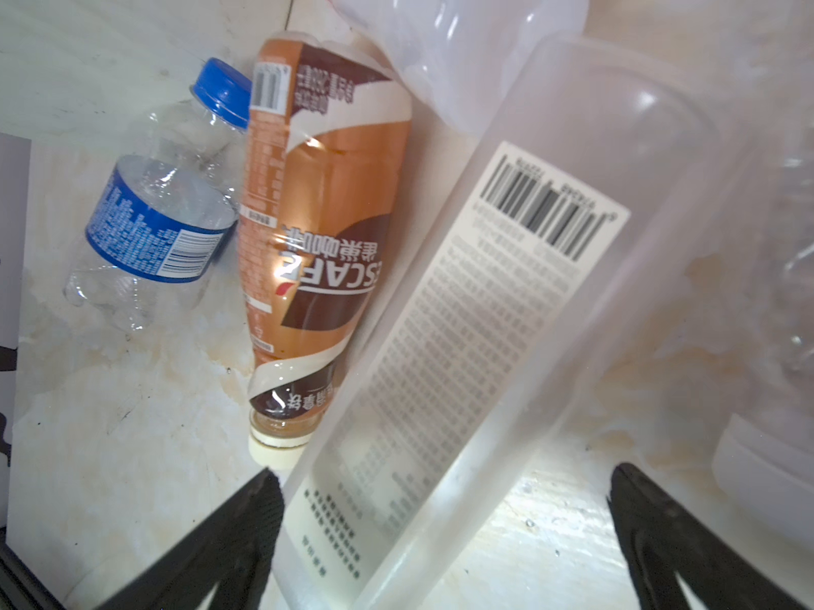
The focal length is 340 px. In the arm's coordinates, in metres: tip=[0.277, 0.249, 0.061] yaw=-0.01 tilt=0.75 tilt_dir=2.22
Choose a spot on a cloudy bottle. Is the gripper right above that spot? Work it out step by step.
Cloudy bottle: at (498, 343)
Spot straight below the gripper: (440, 484)
Offset right in the picture ≈ 0.022 m
Offset up in the picture ≈ 0.037 m
Picture right, in the arm's axes = (cos(yaw), sin(yaw)) = (cos(-0.01), sin(-0.01)) = (1.000, -0.010)
Picture up, in the arm's axes = (-sin(yaw), cos(yaw)) = (0.010, 1.000)
Move = offset right × picture right + offset up × picture up = 0.022 × (1.000, -0.010) + 0.037 × (0.010, 1.000) = (0.022, 0.037) m
New position = tip + move = (0.277, 0.249) + (0.022, 0.037) = (0.299, 0.286) m
Distance to move = √(0.022² + 0.037²) = 0.043 m
Lined up (within 0.02 m)? 0.043 ≥ 0.02, so no
